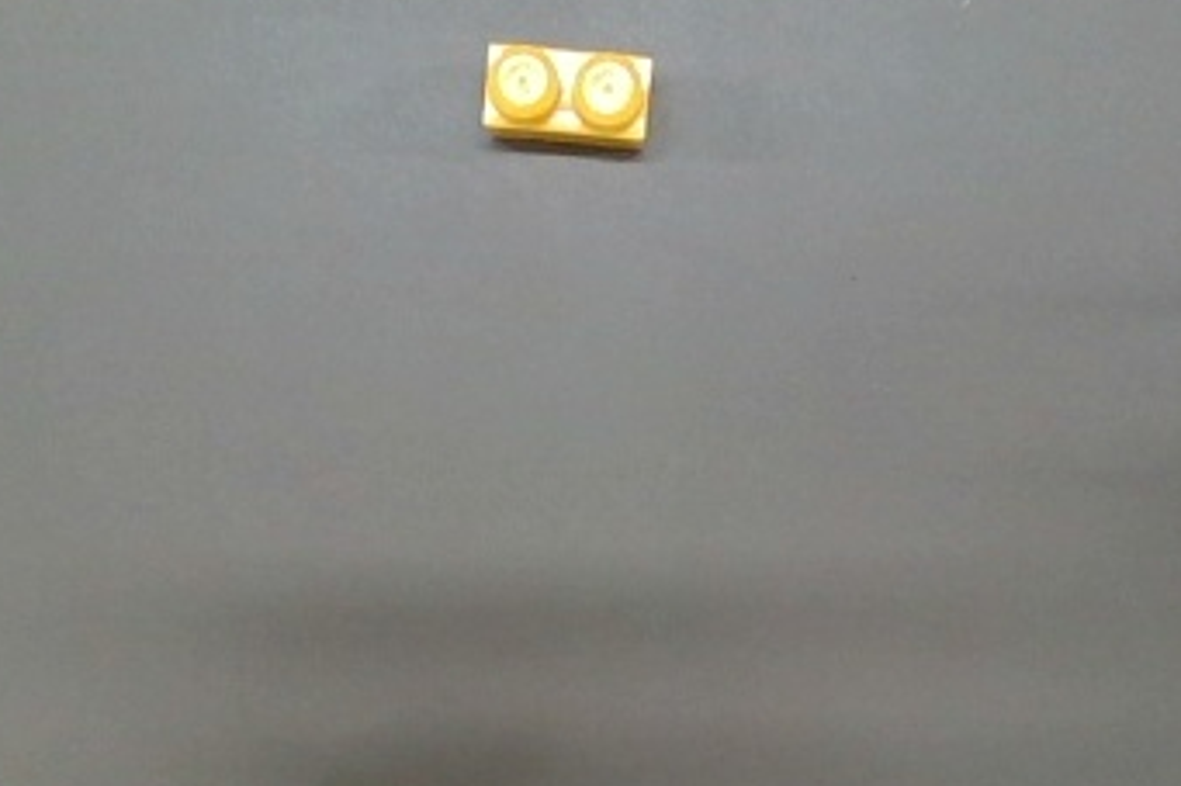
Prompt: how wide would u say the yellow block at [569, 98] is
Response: about 1.3 inches

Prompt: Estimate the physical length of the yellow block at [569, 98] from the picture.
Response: about 2.4 inches

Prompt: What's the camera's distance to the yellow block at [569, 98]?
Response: about 19.7 inches

